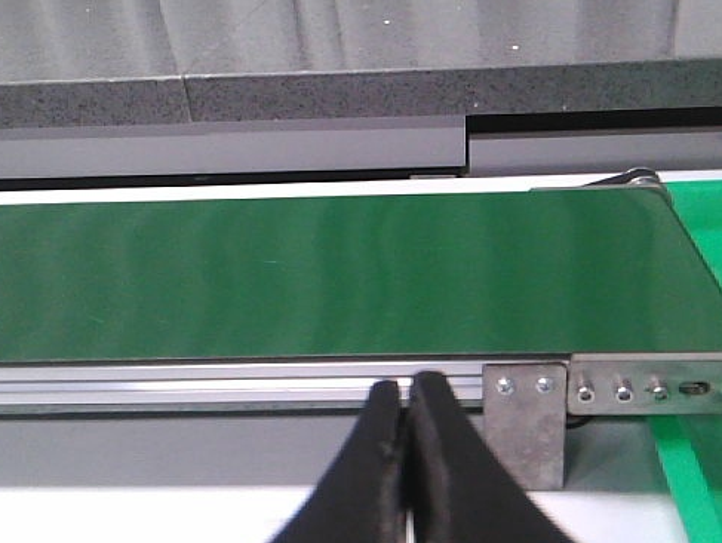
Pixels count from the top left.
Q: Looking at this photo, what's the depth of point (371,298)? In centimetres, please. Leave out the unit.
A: 33.5
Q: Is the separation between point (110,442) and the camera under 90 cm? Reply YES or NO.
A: YES
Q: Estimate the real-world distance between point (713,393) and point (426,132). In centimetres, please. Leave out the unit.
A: 35.8
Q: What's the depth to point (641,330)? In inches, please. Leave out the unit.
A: 11.7
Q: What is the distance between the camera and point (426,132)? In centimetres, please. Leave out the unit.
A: 59.3
